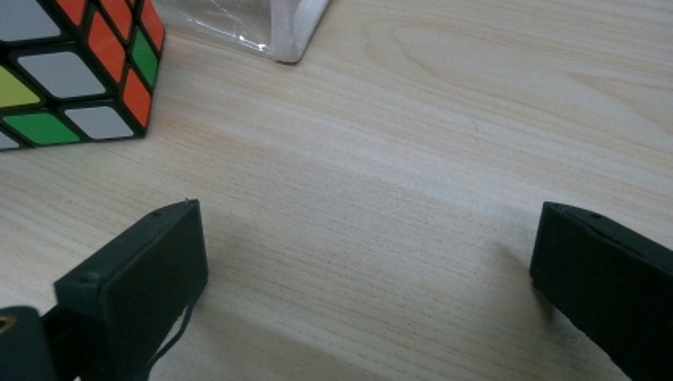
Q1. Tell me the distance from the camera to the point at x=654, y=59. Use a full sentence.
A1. Measured from the camera, the point at x=654, y=59 is 13.4 cm away.

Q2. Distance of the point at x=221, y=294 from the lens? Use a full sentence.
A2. The picture puts the point at x=221, y=294 at a depth of 9.4 cm.

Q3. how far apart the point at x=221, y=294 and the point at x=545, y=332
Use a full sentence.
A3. Going straight from the point at x=221, y=294 to the point at x=545, y=332 covers 8.7 cm.

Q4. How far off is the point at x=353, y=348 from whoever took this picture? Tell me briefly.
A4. The depth at the point at x=353, y=348 is 8.8 cm.

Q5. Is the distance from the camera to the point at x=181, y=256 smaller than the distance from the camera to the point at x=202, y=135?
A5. yes

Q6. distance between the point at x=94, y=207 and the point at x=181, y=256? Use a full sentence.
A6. The straight-line distance between the point at x=94, y=207 and the point at x=181, y=256 is 5.6 cm.

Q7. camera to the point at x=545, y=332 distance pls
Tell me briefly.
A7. The depth of the point at x=545, y=332 is 9.0 cm.

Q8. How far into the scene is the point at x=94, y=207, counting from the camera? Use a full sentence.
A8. In camera coordinates, the point at x=94, y=207 has a depth of 10.6 cm.

